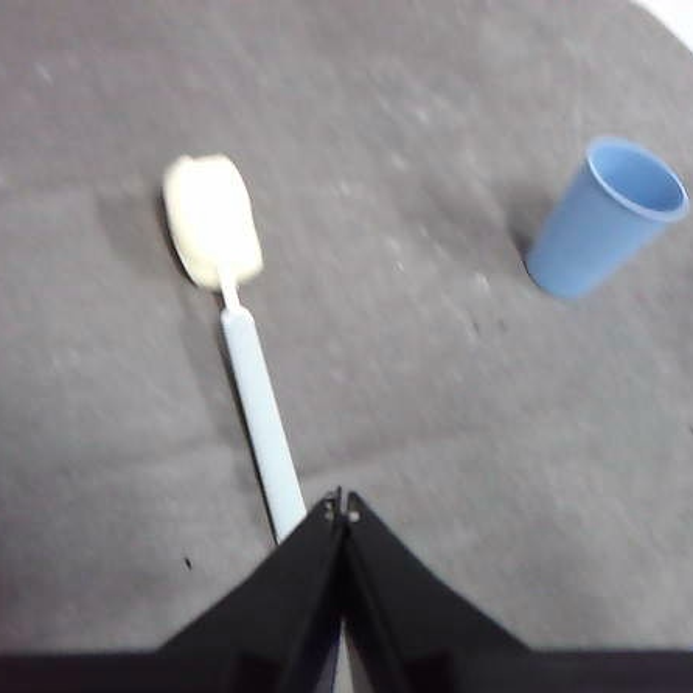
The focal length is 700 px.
| Euclidean distance to the handle at (269, 442) from fingertips | 10.5 inches |
